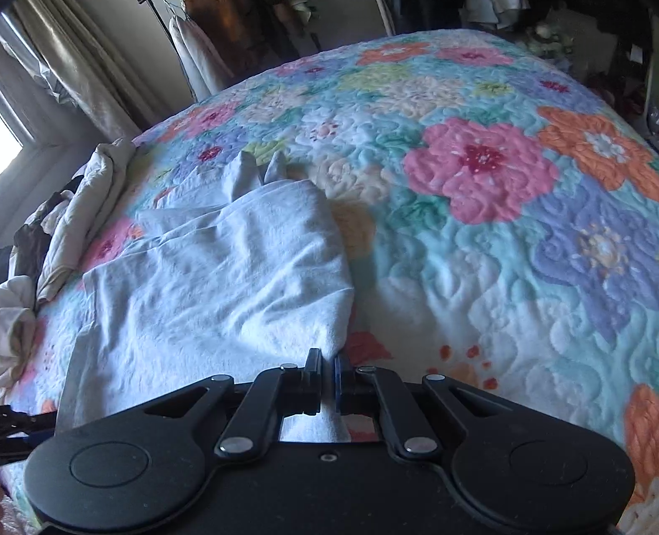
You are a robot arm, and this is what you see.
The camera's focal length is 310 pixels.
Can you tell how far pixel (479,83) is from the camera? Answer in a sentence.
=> Seen from the camera, pixel (479,83) lies at a depth of 14.5 in.
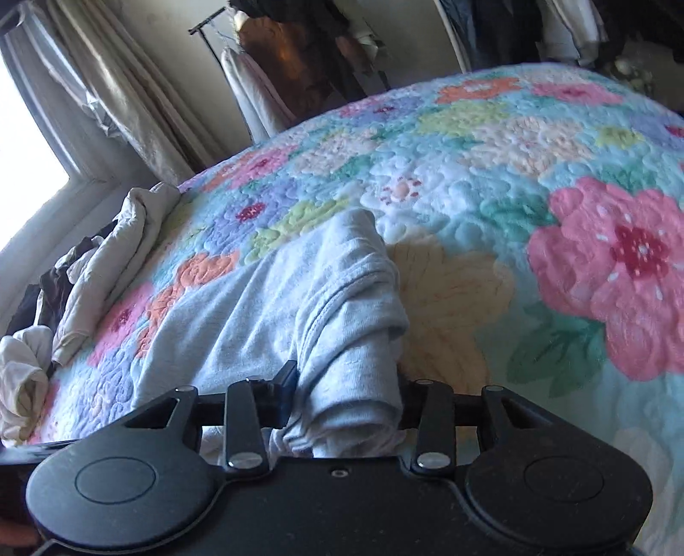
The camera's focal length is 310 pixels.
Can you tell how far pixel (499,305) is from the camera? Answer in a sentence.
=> Seen from the camera, pixel (499,305) lies at a depth of 6.7 in.
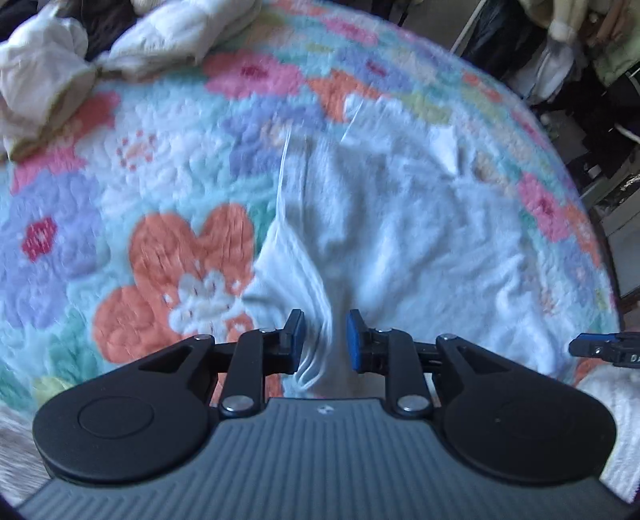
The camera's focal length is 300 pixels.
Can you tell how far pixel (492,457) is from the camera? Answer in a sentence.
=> Seen from the camera, pixel (492,457) lies at a depth of 1.6 in.
